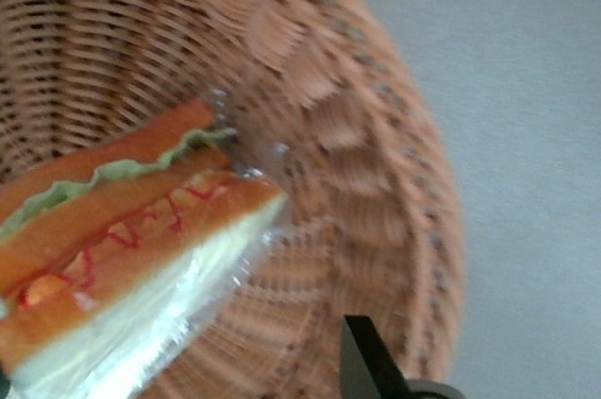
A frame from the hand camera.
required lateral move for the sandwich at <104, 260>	left
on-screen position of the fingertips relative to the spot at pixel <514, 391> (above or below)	above
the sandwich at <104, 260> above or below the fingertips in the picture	above
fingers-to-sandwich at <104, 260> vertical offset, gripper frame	up 2.3 cm
